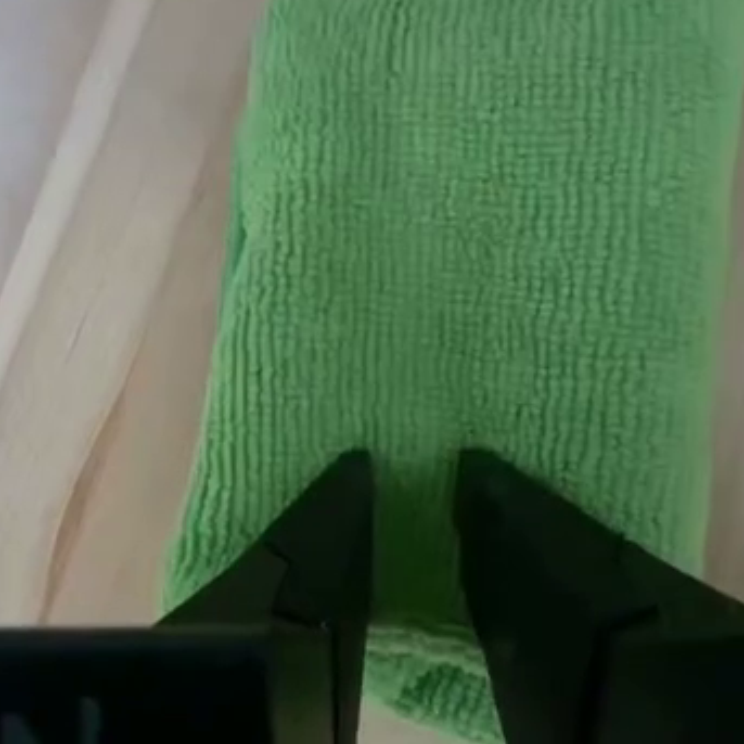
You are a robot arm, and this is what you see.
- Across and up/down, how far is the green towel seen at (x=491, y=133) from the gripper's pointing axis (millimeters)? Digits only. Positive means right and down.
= 14, -52
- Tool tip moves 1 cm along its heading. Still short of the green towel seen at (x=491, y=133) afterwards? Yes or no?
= Yes
